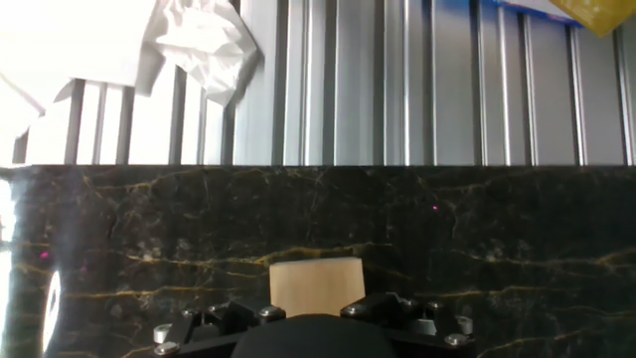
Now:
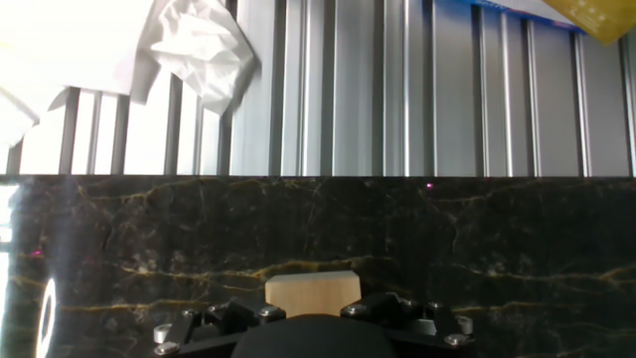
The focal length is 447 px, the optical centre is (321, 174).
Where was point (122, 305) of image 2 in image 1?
[127, 292]
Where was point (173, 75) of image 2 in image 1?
[178, 67]
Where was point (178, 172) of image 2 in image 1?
[182, 162]
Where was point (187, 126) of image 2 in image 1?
[191, 117]
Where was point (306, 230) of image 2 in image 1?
[309, 218]
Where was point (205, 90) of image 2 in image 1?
[209, 83]
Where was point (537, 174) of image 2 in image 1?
[534, 163]
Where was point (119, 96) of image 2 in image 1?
[124, 88]
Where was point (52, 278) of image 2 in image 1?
[57, 267]
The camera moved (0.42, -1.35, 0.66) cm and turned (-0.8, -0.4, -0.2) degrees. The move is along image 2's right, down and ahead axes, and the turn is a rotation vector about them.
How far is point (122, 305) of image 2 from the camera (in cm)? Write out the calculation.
In image 1: (127, 292)
Lens distortion: small
Corrected for the turn = (127, 292) rotated by (0.8, 0.4, 0.2) degrees = (131, 284)
Disparity in y = 284 − 305 = -21 px
Pixels from centre = 284 − 174 = 110 px
Depth = (focal length × move down − pixels from centre × move ahead) / disparity = (447 × (-1.35) − 110 × 0.66) / (-21) = (-603.45 − 72.6) / (-21) = -676.05 / (-21) = 32.2 cm
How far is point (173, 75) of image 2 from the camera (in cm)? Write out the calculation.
In image 1: (178, 67)
Lens distortion: small
Corrected for the turn = (178, 67) rotated by (0.8, 0.4, 0.2) degrees = (181, 60)
Disparity in y = 60 − 75 = -15 px
Pixels from centre = 60 − 174 = -114 px
Depth = (focal length × move down − pixels from centre × move ahead) / disparity = (447 × (-1.35) − (-114) × 0.66) / (-15) = (-603.45 − (-75.24)) / (-15) = -528.21 / (-15) = 35.2 cm
